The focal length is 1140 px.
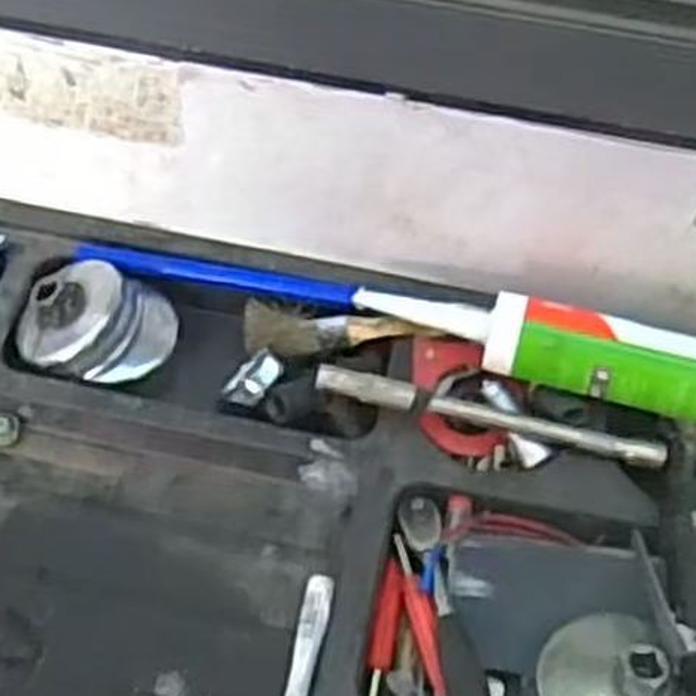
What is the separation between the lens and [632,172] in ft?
2.06

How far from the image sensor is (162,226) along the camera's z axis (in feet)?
2.39

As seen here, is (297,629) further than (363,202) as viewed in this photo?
No

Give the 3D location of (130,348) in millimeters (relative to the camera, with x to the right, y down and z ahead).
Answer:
(-134, 0, 701)

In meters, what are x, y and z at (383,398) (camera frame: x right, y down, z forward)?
(0.020, 0.027, 0.652)

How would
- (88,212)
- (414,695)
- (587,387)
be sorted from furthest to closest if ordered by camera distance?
(88,212), (587,387), (414,695)

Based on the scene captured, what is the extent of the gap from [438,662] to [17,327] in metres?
0.32

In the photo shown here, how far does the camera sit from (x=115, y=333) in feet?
2.25

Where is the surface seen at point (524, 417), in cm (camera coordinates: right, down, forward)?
(10.0, 3.8, 65.6)

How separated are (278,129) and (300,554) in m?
0.24

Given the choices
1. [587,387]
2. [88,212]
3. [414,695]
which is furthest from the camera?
[88,212]

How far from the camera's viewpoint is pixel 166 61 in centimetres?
63.4

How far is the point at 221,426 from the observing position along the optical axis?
2.211ft

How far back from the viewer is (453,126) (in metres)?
0.63

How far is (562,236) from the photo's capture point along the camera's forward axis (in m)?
0.67

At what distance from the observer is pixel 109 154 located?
0.70 meters

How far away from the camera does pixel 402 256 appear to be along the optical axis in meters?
0.71

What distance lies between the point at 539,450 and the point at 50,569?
0.28 meters

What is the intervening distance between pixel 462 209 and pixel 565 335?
0.313 feet

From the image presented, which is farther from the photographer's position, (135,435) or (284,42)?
(135,435)

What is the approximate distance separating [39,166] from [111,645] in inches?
11.78

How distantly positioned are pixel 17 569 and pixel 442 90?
1.156 feet

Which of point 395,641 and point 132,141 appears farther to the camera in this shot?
point 132,141
